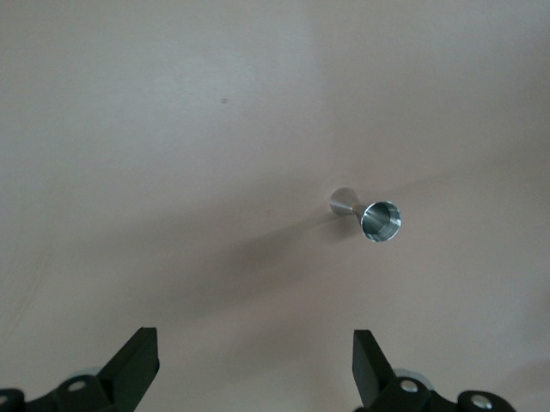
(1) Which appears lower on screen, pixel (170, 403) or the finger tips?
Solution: Pixel (170, 403) is lower in the photo.
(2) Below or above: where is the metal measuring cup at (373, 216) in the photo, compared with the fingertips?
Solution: The metal measuring cup at (373, 216) appears above the fingertips in the photo.
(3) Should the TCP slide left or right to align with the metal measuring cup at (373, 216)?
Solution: Going by the photo, right.
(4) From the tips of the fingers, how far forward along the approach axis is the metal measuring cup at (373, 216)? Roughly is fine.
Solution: 0.24 m along the approach axis.
